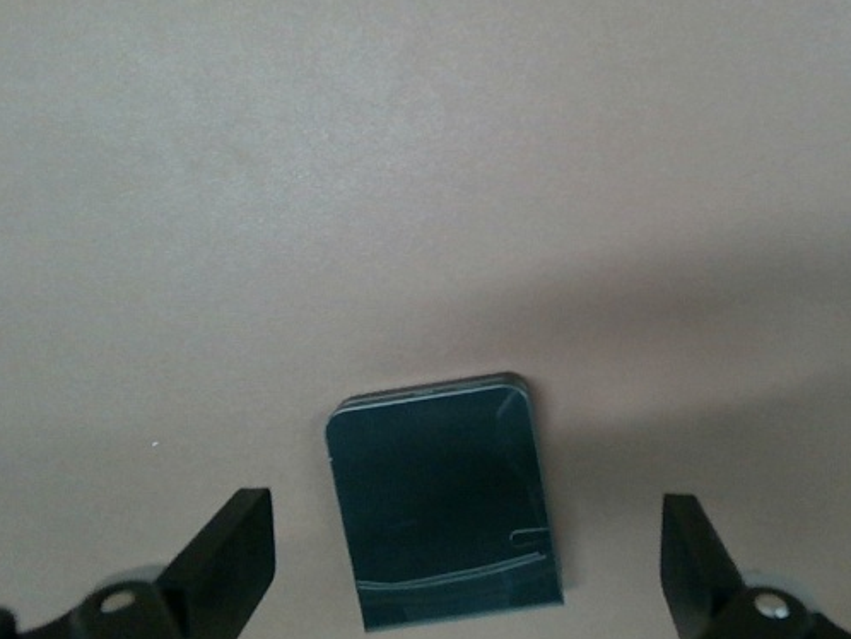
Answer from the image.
Give the distance from the end effector fingertips to the phone at <443, 503>. Roughly is fine.
Answer: 70 mm.
